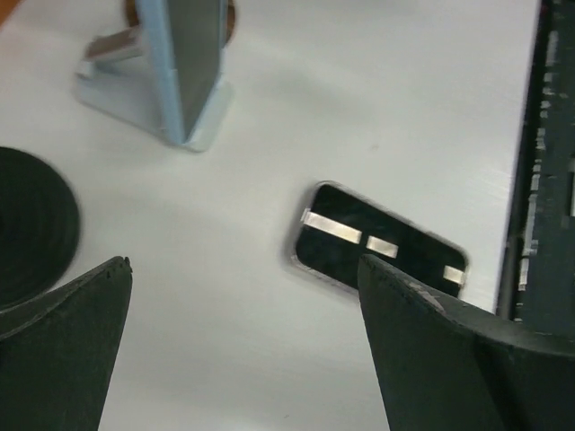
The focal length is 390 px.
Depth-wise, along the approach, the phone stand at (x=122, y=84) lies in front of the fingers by 0.191 meters.
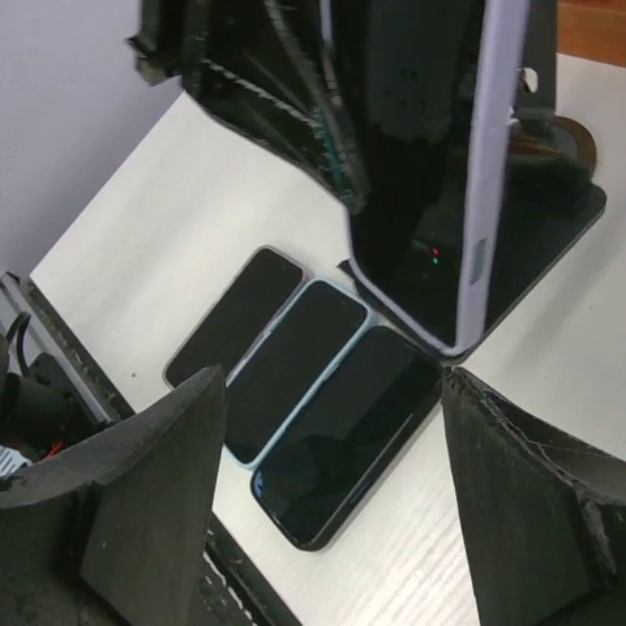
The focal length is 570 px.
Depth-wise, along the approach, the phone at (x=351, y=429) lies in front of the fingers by 0.098 meters.
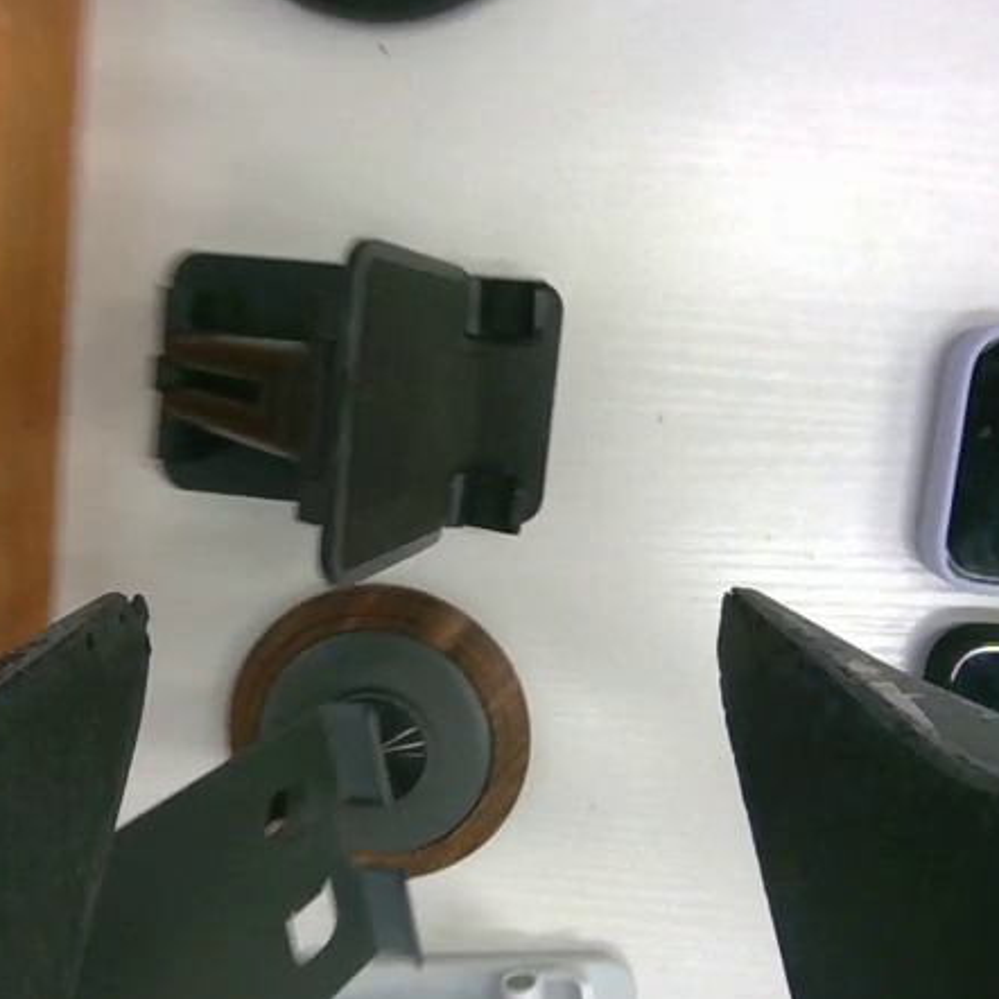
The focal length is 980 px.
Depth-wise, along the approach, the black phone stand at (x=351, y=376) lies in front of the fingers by 0.053 meters.
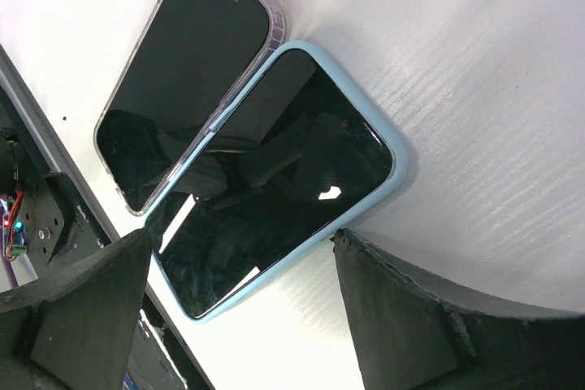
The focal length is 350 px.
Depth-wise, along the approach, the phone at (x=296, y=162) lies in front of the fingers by 0.024 meters.
